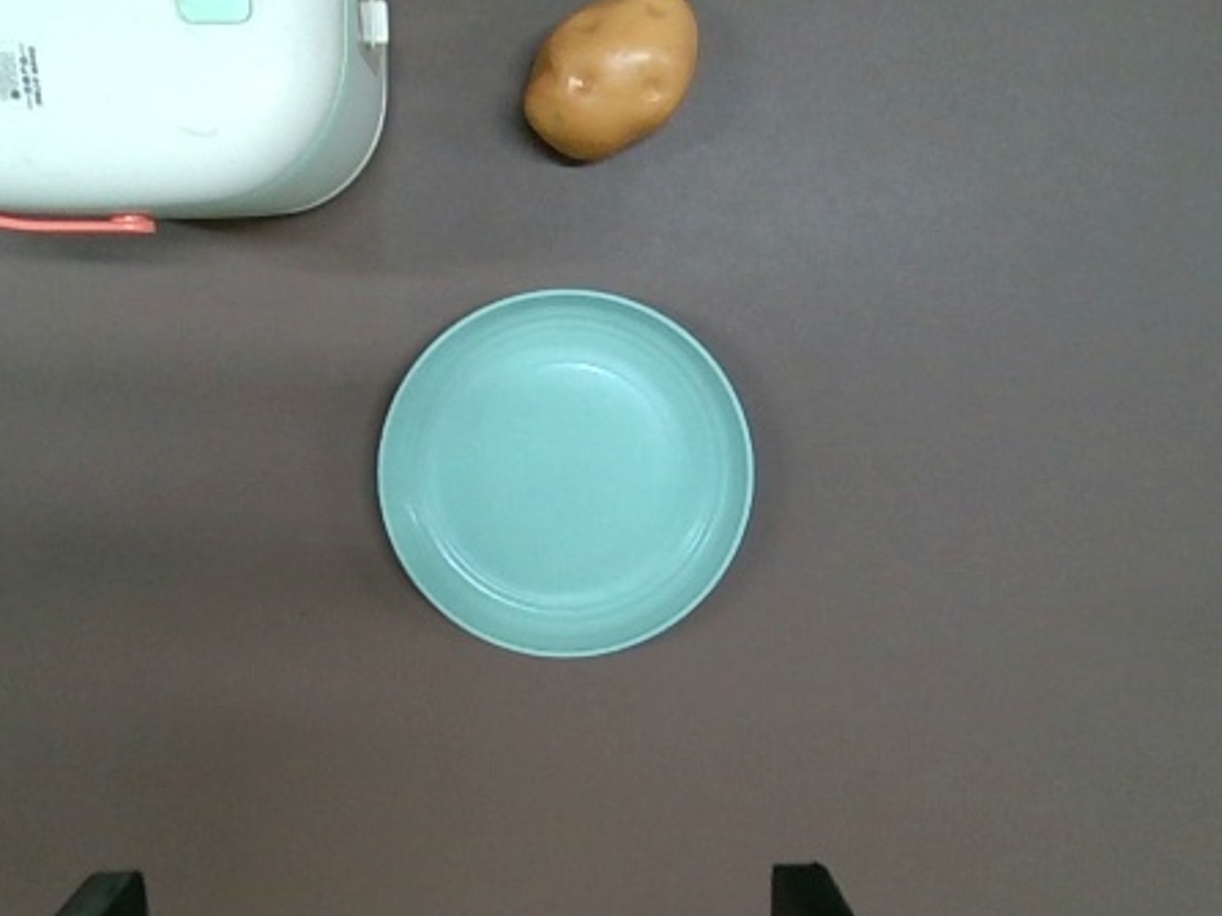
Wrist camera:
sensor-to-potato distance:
48.6 cm
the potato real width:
8.9 cm
